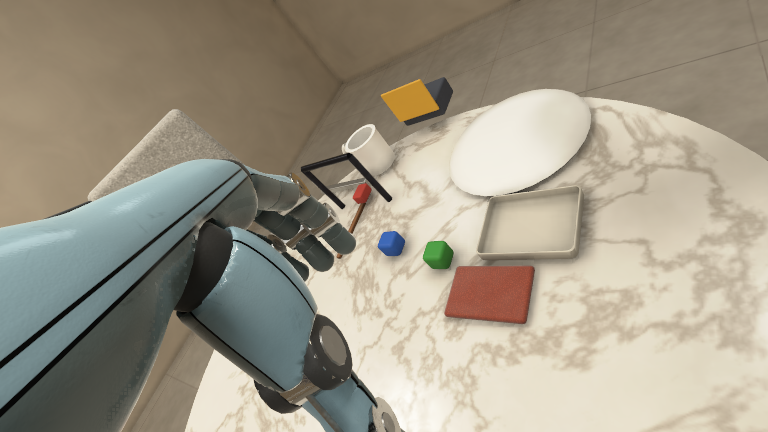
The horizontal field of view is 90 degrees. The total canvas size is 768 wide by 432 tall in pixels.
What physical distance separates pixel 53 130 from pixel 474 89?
101.71 inches

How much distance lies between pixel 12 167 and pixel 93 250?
2.914m

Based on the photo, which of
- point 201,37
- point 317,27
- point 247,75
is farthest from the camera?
point 317,27

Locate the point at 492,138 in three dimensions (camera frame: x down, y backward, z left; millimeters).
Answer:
(-156, -769, -218)

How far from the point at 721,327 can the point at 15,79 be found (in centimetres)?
316.2

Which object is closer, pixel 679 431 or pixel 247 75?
pixel 679 431

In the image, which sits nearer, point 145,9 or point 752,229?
point 752,229

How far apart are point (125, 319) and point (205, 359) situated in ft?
9.029

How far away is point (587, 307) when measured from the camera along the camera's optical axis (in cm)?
48.6

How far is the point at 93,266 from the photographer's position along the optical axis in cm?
6.4

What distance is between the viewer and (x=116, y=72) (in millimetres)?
2563

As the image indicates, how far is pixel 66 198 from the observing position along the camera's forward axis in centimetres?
230.5

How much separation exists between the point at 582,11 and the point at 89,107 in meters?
3.101

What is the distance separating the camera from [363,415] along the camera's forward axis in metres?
0.123

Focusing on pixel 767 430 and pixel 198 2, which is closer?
pixel 767 430

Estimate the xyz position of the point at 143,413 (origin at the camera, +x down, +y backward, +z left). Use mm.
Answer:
(1277, -2478, 1556)

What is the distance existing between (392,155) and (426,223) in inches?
10.95

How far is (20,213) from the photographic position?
214.8 cm

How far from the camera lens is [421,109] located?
92.3 cm

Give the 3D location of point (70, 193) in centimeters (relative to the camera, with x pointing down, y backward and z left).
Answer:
(-13.6, -232.2, 190.0)

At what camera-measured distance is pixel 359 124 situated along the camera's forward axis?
10.571ft

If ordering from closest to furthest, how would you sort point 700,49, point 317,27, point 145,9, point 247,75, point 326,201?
point 326,201
point 700,49
point 145,9
point 247,75
point 317,27

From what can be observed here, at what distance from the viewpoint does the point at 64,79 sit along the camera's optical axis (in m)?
2.352
